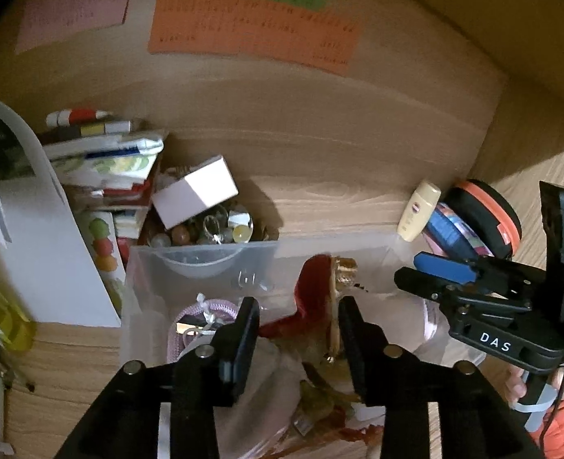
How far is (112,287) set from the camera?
0.530ft

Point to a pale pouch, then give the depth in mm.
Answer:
(267, 380), 105 mm

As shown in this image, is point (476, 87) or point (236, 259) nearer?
point (236, 259)

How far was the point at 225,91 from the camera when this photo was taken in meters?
0.206

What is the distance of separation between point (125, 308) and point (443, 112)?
1.449 feet

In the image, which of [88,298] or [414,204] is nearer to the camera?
[88,298]

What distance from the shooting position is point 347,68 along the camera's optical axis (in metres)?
0.224

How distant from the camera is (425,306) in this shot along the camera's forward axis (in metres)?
0.171

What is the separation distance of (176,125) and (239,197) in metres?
0.110

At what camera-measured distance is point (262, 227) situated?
311mm

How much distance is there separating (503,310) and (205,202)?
23.1cm

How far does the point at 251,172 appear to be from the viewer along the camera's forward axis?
27.1 centimetres

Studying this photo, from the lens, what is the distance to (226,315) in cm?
19.2

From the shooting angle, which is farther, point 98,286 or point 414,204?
point 414,204

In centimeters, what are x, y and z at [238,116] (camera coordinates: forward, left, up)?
(22.6, 4.4, 11.1)

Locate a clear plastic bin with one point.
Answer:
(202, 254)

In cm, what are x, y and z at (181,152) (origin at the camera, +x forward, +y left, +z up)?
(22.8, 10.0, 7.6)

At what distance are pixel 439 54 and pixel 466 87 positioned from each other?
0.092m

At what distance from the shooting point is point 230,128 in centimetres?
23.2
